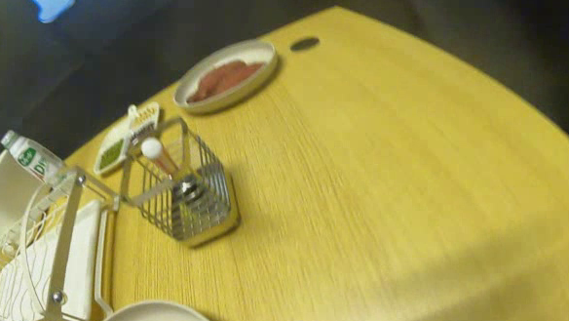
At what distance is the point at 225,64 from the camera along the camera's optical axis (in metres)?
0.58

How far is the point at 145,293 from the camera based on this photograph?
0.935ft

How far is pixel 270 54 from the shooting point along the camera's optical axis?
0.53m

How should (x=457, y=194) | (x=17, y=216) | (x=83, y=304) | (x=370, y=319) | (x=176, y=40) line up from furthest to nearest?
(x=176, y=40), (x=17, y=216), (x=83, y=304), (x=457, y=194), (x=370, y=319)

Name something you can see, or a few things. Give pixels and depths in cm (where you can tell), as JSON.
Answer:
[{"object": "desk", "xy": [400, 222], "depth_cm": 24.0}, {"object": "basket", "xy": [186, 193], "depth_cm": 32.1}, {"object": "spoon", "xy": [159, 156]}]

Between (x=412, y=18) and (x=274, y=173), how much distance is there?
751 millimetres

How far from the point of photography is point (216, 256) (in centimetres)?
28.7

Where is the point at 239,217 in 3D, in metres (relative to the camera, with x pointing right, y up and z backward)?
(-0.045, -0.064, -0.312)

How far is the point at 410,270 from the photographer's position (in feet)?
0.68

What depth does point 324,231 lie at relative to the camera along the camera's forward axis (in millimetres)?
263

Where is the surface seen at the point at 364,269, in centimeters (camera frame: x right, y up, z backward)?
(6.3, -9.1, -22.3)

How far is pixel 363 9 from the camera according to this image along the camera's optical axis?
2.642 ft

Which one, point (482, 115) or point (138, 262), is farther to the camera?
point (138, 262)

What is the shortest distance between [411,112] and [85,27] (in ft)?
2.49

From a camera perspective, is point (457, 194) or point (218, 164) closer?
point (457, 194)

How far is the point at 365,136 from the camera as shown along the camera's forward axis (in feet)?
1.07

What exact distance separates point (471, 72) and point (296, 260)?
1.057 feet

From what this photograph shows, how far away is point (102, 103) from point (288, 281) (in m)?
0.78
